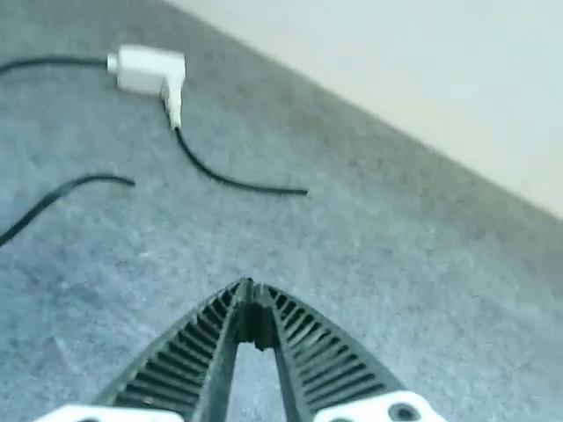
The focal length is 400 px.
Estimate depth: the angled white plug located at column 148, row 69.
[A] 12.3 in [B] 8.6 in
[A]
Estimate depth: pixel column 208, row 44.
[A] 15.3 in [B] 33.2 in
[A]
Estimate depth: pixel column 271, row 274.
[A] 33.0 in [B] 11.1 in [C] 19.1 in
[B]
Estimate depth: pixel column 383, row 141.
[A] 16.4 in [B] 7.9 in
[A]
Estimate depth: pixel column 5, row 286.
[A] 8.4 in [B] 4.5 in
[A]
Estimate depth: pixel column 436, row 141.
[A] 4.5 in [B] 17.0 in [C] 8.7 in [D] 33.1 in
[B]
